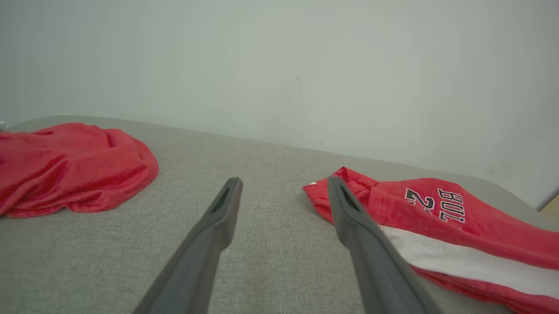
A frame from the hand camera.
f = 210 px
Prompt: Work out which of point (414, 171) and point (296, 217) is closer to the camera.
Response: point (296, 217)

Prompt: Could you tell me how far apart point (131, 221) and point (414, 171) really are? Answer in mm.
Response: about 481 mm

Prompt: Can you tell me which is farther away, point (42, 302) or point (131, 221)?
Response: point (131, 221)

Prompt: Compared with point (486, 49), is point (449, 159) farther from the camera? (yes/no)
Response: yes

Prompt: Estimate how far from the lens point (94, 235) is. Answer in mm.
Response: about 167 mm

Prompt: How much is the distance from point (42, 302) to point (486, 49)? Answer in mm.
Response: about 967 mm

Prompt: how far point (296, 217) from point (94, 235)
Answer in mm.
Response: about 176 mm

